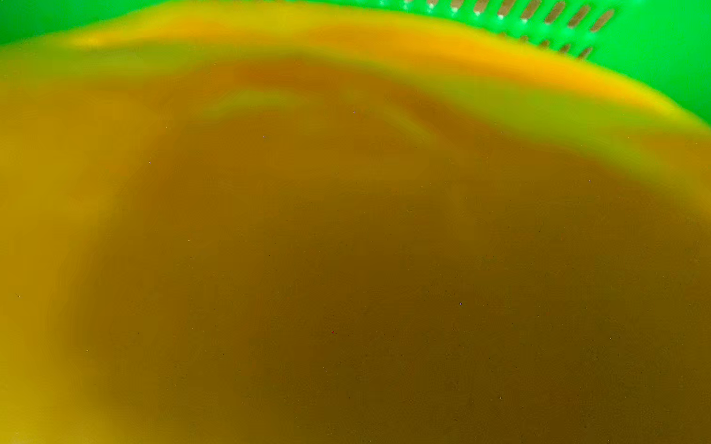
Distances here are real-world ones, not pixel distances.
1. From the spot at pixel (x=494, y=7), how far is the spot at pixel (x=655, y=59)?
Approx. 4.6 centimeters.
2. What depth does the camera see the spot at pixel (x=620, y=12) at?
Approx. 8.1 centimeters.
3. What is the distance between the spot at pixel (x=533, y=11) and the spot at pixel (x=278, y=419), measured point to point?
Approx. 10.9 centimeters.
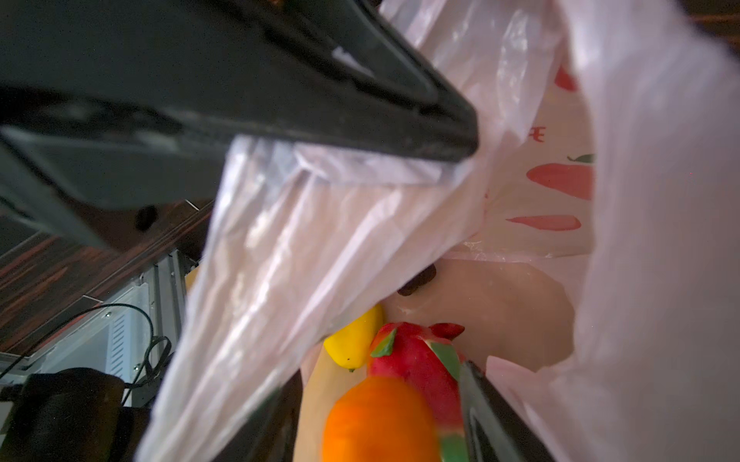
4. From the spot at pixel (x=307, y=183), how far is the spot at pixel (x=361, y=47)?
Approx. 3.4 centimeters.
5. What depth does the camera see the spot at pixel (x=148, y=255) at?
Approx. 47.9 centimeters.
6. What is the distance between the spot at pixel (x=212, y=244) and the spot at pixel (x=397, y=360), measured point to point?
Approx. 18.3 centimeters.
